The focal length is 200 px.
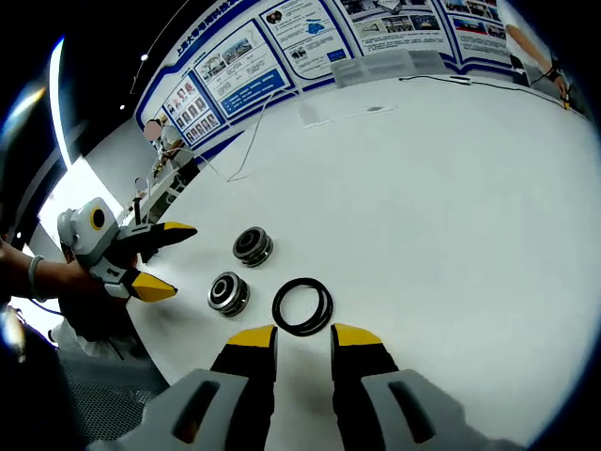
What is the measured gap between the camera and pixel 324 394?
0.311 feet

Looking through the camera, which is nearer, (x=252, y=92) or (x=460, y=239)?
(x=460, y=239)

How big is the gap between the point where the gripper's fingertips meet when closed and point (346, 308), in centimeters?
2.8

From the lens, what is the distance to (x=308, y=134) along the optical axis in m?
0.421

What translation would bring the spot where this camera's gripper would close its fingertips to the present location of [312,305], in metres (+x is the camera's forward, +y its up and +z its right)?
(0.020, 0.006, 0.002)

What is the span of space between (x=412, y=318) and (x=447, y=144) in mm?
236

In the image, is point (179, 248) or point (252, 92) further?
point (252, 92)

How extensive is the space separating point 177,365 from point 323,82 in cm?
236.6

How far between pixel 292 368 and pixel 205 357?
9.5 centimetres

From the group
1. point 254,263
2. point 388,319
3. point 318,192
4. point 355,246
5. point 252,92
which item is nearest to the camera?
point 388,319

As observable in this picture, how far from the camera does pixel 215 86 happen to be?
194.9cm

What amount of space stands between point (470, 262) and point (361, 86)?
2.943 ft

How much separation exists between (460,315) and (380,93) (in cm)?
66.2

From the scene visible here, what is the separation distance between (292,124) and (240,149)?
196 millimetres

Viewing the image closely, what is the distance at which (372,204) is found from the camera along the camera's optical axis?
18.9 cm

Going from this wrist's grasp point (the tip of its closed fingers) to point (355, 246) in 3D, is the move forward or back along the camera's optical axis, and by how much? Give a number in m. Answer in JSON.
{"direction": "forward", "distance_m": 0.040}

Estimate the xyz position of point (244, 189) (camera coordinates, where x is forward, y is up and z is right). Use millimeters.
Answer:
(356, 81, -112)

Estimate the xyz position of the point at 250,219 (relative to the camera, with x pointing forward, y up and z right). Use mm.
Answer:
(270, 18, -75)

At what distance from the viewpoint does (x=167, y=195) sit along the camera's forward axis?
5.691 feet

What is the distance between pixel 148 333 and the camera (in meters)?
0.202

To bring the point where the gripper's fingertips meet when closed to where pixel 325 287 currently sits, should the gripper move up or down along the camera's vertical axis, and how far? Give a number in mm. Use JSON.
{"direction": "up", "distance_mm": 20}

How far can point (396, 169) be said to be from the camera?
209 mm

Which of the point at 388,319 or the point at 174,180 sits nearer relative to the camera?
the point at 388,319

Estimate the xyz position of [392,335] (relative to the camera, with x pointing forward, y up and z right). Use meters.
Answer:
(0.104, -0.065, 0.056)

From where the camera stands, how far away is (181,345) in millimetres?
165

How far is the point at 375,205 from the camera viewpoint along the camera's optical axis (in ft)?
0.610

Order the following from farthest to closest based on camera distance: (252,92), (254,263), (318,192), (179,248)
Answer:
(252,92) → (179,248) → (318,192) → (254,263)
